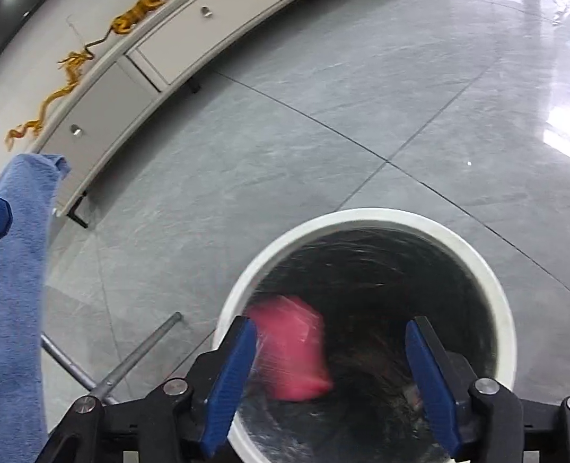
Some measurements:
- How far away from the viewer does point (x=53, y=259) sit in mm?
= 1283
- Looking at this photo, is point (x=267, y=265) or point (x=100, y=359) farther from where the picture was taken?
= point (x=100, y=359)
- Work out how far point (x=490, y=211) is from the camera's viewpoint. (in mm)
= 478
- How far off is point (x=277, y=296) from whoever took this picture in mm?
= 327
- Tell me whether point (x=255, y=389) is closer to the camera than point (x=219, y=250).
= yes
